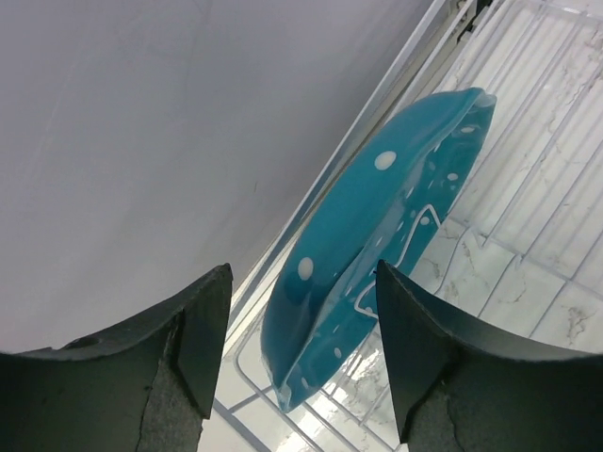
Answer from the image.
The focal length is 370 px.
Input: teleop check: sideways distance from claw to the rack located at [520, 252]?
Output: Roughly 0.167 meters to the right.
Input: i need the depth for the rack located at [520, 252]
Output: 0.283 meters or so.
